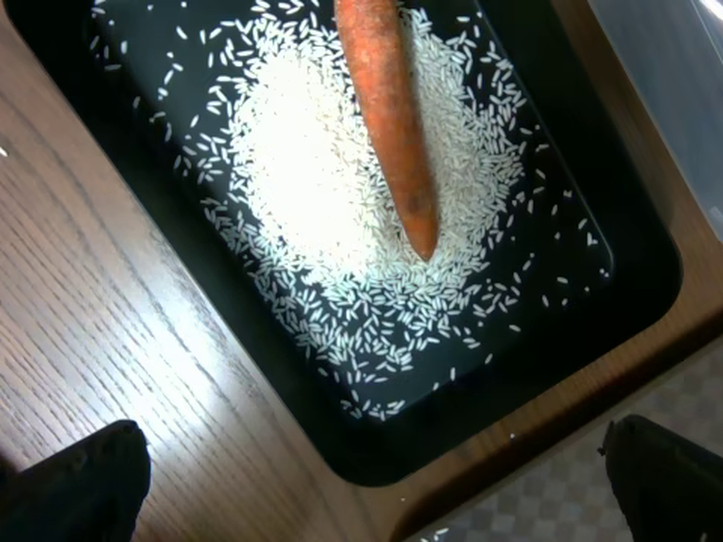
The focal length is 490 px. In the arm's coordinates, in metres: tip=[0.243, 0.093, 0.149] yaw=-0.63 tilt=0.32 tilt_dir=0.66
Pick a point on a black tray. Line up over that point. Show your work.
Black tray: pixel (375, 450)
Spot straight below the gripper: (344, 293)
Offset right in the picture ≈ 0.016 m
Offset up in the picture ≈ -0.080 m
Picture right, in the arm's axes = (cos(yaw), sin(yaw)) = (cos(-0.63), sin(-0.63)) = (0.808, -0.589)
Picture up, in the arm's axes = (-sin(yaw), cos(yaw)) = (0.589, 0.808)
Move = offset right × picture right + offset up × picture up = 0.016 × (0.808, -0.589) + (-0.080) × (0.589, 0.808) = (-0.034, -0.074) m
Target = tip + move = (0.243, 0.093) + (-0.034, -0.074) = (0.209, 0.019) m
Distance to move = √((-0.034)² + (-0.074)²) = 0.081 m
Lined up before moving (within 0.02 m)? 0.081 ≥ 0.02, so no
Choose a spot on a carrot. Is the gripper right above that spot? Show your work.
Carrot: pixel (368, 24)
Spot straight below the gripper: (344, 293)
Offset right in the picture ≈ 0.008 m
Offset up in the picture ≈ 0.120 m
Picture right, in the arm's axes = (cos(yaw), sin(yaw)) = (cos(-0.63), sin(-0.63)) = (0.808, -0.589)
Picture up, in the arm's axes = (-sin(yaw), cos(yaw)) = (0.589, 0.808)
Move = offset right × picture right + offset up × picture up = 0.008 × (0.808, -0.589) + 0.120 × (0.589, 0.808) = (0.077, 0.092) m
Target = tip + move = (0.243, 0.093) + (0.077, 0.092) = (0.320, 0.185) m
Distance to move = √(0.077² + 0.092²) = 0.120 m
Lined up (within 0.02 m)? 0.120 ≥ 0.02, so no
